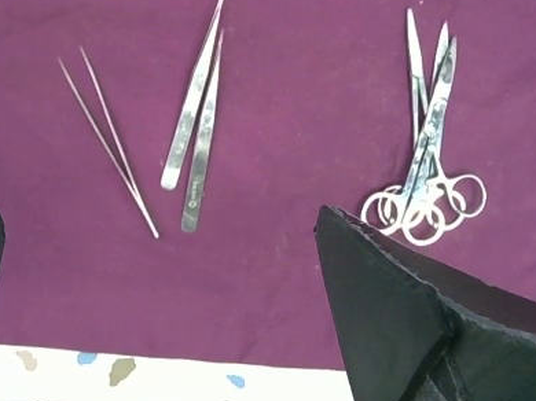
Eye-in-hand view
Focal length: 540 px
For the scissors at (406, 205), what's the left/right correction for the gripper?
It's 5.9 inches right.
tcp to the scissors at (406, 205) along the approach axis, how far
About 4.5 inches, forward only.
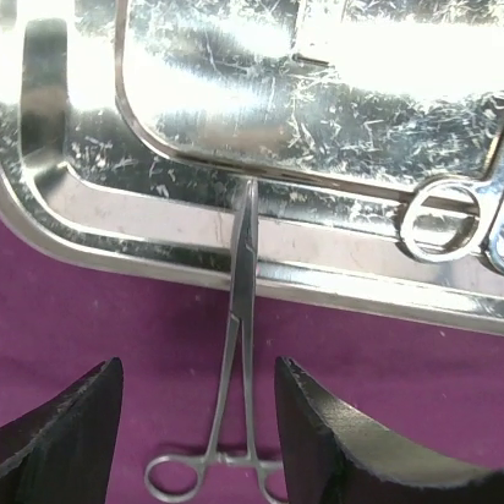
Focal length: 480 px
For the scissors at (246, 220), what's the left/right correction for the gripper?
It's 0.6 inches right.
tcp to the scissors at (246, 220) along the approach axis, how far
About 1.4 inches, forward only.
